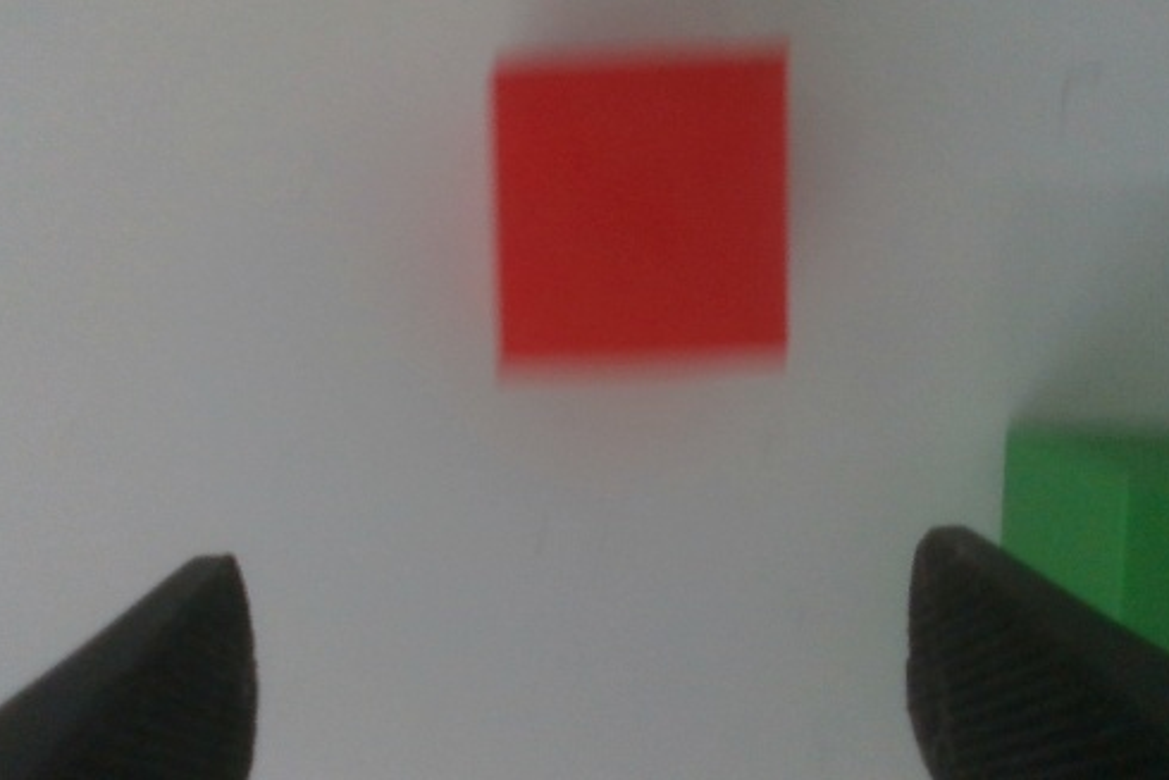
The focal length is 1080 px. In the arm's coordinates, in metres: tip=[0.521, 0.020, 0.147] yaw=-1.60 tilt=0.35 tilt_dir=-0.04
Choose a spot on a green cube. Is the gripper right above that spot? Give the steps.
Green cube: at (1160, 518)
Spot straight below the gripper: (580, 469)
Offset right in the image ≈ 0.100 m
Offset up in the image ≈ -0.008 m
Image right, in the arm's axes = (cos(yaw), sin(yaw)) = (cos(-1.60), sin(-1.60)) = (-0.029, -1.000)
Image up, in the arm's axes = (-sin(yaw), cos(yaw)) = (1.000, -0.029)
Move = offset right × image right + offset up × image up = 0.100 × (-0.029, -1.000) + (-0.008) × (1.000, -0.029) = (-0.011, -0.100) m
New position = tip + move = (0.521, 0.020) + (-0.011, -0.100) = (0.510, -0.080) m
Length of the move = √((-0.011)² + (-0.100)²) = 0.101 m
Lined up (within 0.02 m)? 0.101 ≥ 0.02, so no
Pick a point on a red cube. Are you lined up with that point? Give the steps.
Red cube: at (640, 134)
Spot straight below the gripper: (580, 469)
Offset right in the image ≈ 0.011 m
Offset up in the image ≈ 0.062 m
Image right, in the arm's axes = (cos(yaw), sin(yaw)) = (cos(-1.60), sin(-1.60)) = (-0.029, -1.000)
Image up, in the arm's axes = (-sin(yaw), cos(yaw)) = (1.000, -0.029)
Move = offset right × image right + offset up × image up = 0.011 × (-0.029, -1.000) + 0.062 × (1.000, -0.029) = (0.062, -0.013) m
New position = tip + move = (0.521, 0.020) + (0.062, -0.013) = (0.583, 0.007) m
Length of the move = √(0.062² + (-0.013)²) = 0.063 m
Lined up (within 0.02 m)? 0.063 ≥ 0.02, so no
